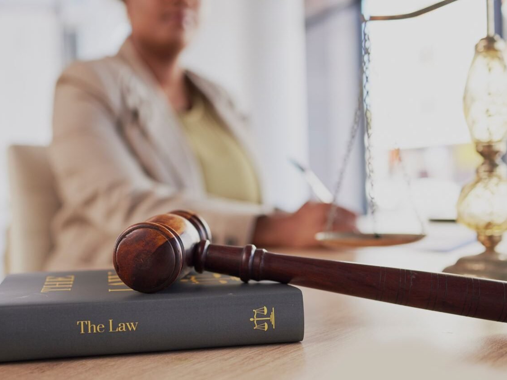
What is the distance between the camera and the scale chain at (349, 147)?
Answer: 90.7 centimeters.
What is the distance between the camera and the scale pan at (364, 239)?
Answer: 85.8 centimeters.
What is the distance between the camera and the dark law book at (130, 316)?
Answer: 61.2 centimeters.
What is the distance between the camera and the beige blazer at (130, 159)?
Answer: 130.4 centimeters.
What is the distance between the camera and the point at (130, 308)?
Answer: 61.2 centimeters.
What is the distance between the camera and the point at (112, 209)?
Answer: 120.7 centimeters.
